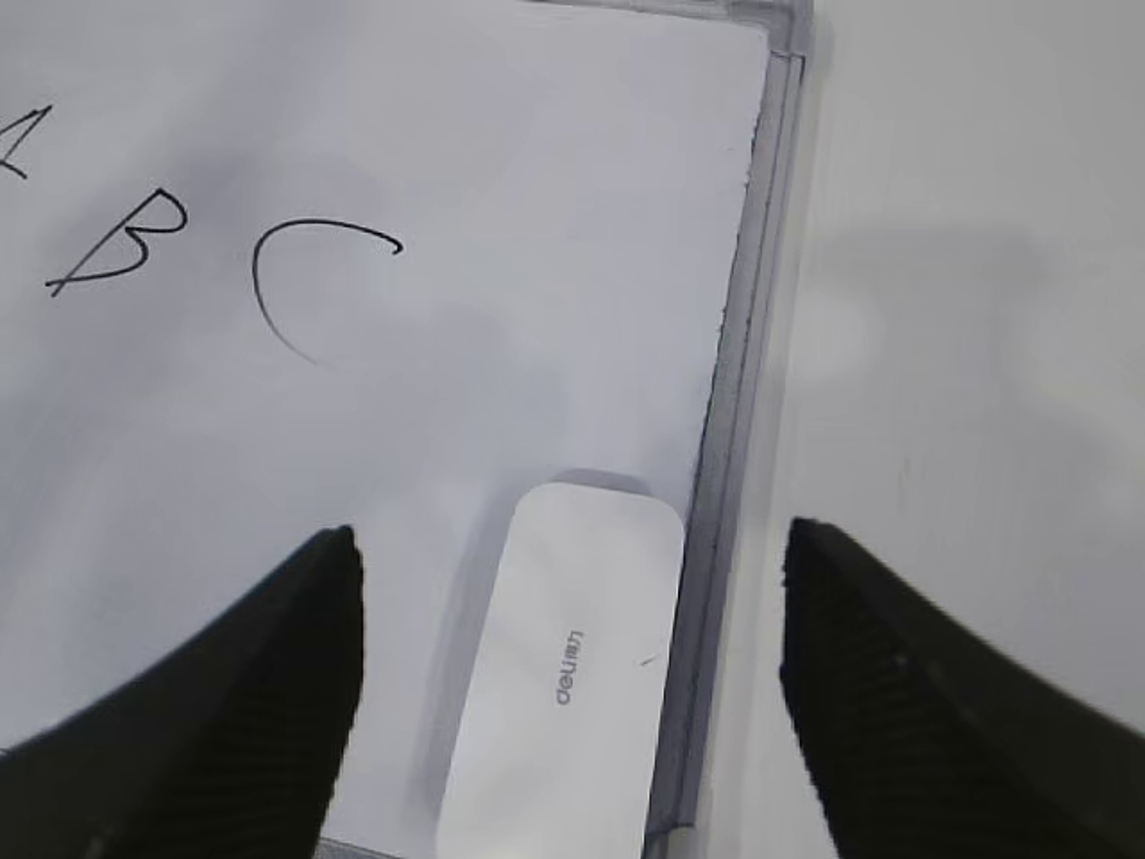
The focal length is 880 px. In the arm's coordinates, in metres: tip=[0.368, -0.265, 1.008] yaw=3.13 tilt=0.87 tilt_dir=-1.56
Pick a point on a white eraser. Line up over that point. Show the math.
White eraser: at (555, 756)
Spot straight below the gripper: (574, 712)
Gap right in the picture ~ -0.006 m
Gap up in the picture ~ -0.012 m
Picture right, in the arm's axes = (cos(yaw), sin(yaw)) = (cos(3.13), sin(3.13)) = (-1.000, 0.012)
Picture up, in the arm's axes = (-sin(yaw), cos(yaw)) = (-0.012, -1.000)
Move = gap right * picture right + gap up * picture up = -0.006 * (-1.000, 0.012) + (-0.012) * (-0.012, -1.000) = (0.006, 0.012) m
Goal = tip + move = (0.368, -0.265) + (0.006, 0.012) = (0.374, -0.253) m
Length of the move = sqrt(0.006**2 + 0.012**2) = 0.013 m
Lined up to begin with (within 0.02 m)? 0.013 < 0.02, so yes
